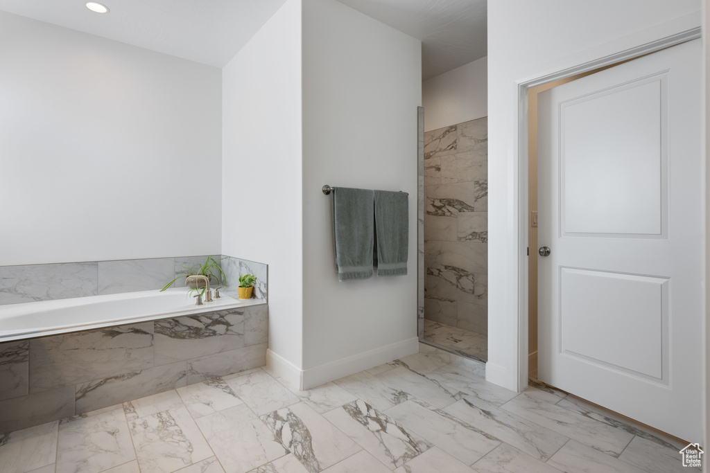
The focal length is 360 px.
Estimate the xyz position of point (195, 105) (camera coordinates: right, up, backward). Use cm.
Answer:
(-147, 121, -328)

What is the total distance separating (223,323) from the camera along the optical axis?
2.46m

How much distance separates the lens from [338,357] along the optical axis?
242 centimetres

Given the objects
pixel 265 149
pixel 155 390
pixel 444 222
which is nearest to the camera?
pixel 155 390

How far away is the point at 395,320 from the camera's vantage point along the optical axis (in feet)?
9.00

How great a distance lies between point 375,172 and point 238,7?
144 cm

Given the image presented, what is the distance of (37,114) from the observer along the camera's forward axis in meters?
2.60

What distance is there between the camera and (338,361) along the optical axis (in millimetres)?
2410

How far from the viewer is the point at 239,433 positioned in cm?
179

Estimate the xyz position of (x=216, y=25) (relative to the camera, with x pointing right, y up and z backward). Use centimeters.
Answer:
(-103, 156, -264)

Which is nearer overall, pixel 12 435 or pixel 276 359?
pixel 12 435

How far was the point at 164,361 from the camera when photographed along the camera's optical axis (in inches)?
87.9

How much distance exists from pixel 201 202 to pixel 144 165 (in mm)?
545

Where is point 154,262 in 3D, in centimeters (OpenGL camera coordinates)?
(-173, -23, -308)

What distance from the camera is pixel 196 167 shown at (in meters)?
3.29

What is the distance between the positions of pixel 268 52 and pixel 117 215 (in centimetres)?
180

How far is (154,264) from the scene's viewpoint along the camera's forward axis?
10.1 ft

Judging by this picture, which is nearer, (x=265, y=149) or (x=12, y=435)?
(x=12, y=435)

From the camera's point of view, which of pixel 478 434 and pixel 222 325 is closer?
pixel 478 434

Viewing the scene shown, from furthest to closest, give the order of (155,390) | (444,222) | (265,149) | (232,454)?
(444,222), (265,149), (155,390), (232,454)

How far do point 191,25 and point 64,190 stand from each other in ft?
5.17

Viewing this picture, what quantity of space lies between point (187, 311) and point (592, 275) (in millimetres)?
2468

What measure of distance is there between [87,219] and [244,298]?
1.40 metres
